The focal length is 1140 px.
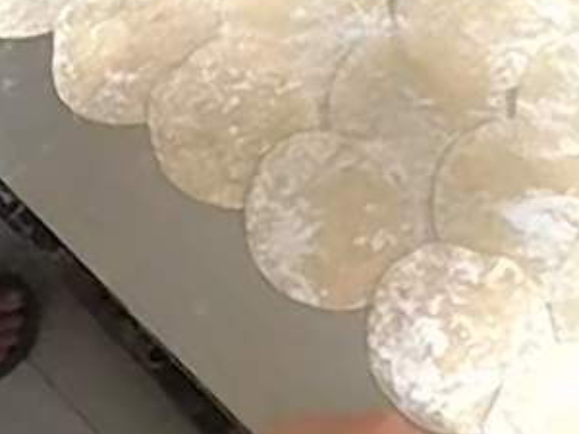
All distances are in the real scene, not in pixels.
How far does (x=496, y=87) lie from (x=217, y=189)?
144 mm

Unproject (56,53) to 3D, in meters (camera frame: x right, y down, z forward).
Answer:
(-0.113, -0.080, 0.548)

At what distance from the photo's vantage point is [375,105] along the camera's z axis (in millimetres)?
556

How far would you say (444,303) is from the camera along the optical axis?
0.532m

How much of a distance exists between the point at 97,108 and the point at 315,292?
0.447 feet

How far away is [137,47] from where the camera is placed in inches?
21.85

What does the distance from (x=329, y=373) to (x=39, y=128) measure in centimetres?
17.9

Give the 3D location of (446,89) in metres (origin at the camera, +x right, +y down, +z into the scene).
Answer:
(0.075, -0.062, 0.559)

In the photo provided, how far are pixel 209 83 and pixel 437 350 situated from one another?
6.45 inches

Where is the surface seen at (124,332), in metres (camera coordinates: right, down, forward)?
(-0.126, 0.088, 0.871)

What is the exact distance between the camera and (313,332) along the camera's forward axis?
0.527 metres

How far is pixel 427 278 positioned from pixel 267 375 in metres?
0.085

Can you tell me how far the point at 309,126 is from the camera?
0.551m

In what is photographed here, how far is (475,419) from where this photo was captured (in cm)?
52.0

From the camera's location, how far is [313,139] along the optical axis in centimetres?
54.9

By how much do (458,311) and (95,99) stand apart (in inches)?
7.76

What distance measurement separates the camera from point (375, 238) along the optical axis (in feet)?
1.763

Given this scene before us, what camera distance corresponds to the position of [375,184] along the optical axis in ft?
1.788
